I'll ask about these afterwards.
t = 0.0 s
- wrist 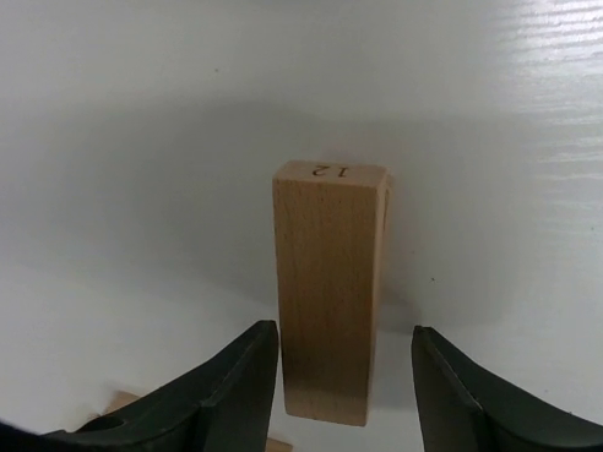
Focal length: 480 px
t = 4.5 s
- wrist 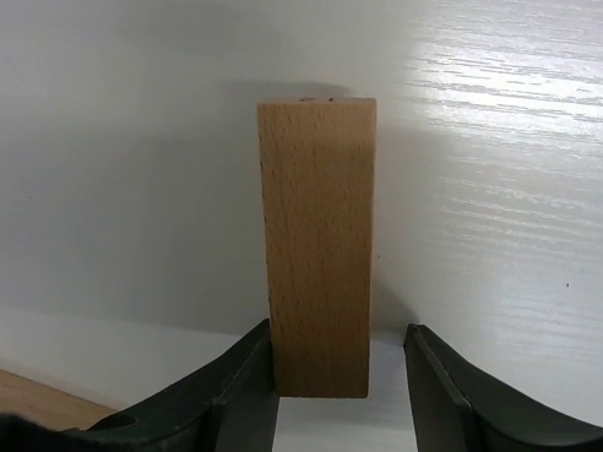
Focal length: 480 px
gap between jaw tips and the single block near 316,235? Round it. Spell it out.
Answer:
five centimetres
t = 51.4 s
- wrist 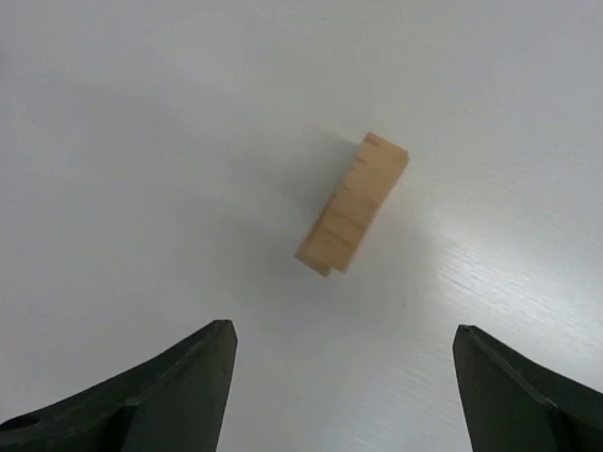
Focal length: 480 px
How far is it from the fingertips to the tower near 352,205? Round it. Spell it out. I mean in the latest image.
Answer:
fifteen centimetres
